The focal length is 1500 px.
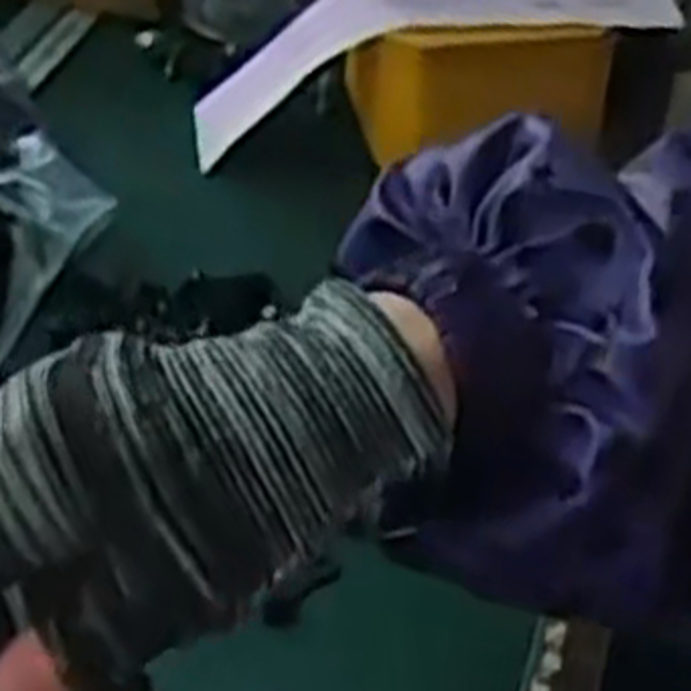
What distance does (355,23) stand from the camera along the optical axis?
2.018ft

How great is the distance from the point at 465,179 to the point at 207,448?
8.9 cm

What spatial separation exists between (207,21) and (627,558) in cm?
43.8

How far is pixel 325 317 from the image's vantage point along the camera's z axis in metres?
0.318

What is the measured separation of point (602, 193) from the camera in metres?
0.318

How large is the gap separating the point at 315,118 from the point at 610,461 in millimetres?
380

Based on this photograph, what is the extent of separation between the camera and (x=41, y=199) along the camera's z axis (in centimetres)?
54.2

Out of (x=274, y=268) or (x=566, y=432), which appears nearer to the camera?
(x=566, y=432)

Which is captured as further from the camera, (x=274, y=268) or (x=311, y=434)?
(x=274, y=268)

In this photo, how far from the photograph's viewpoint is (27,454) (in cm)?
28.7

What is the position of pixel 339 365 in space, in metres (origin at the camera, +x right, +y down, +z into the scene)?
(-0.001, 0.004, 0.305)

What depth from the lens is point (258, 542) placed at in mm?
294

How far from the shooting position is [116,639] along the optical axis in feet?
0.947

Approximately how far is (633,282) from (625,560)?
0.229ft

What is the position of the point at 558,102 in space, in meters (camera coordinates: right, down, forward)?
(0.089, -0.101, 0.628)

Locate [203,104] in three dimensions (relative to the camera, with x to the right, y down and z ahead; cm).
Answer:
(-6.1, -10.4, 65.1)

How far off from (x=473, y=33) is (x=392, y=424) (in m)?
0.319

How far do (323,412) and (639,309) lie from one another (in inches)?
2.68

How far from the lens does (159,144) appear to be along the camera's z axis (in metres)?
0.643

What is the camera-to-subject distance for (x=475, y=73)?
0.597 metres
